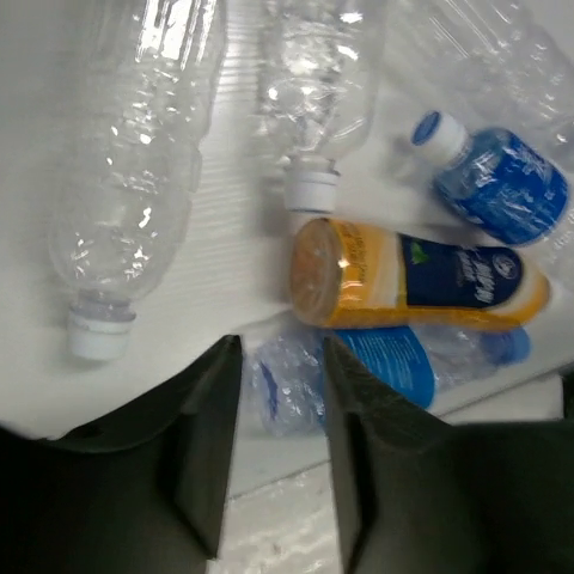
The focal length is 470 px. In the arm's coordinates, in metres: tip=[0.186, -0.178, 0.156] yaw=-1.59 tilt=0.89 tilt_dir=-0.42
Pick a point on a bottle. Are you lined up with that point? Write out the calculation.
Bottle: at (150, 54)
Spot straight below the gripper: (183, 300)
Error right in the image ≈ -0.017 m
Error up in the image ≈ 0.138 m
Image right, in the arm's axes = (cos(yaw), sin(yaw)) = (cos(-1.59), sin(-1.59)) = (-0.019, -1.000)
Image up, in the arm's axes = (-sin(yaw), cos(yaw)) = (1.000, -0.019)
Move = error right × image right + error up × image up = -0.017 × (-0.019, -1.000) + 0.138 × (1.000, -0.019) = (0.138, 0.014) m
Target = tip + move = (0.186, -0.178) + (0.138, 0.014) = (0.324, -0.164) m
Distance to move = √(0.138² + 0.014²) = 0.139 m
Lined up (within 0.02 m)? 0.139 ≥ 0.02, so no
